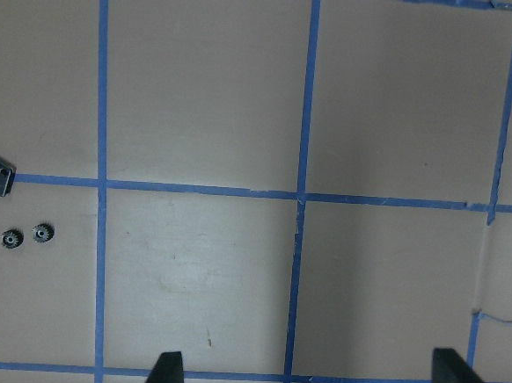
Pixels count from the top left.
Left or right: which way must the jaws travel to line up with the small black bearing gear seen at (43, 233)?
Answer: Left.
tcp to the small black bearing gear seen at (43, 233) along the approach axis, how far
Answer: Around 32.9 cm.
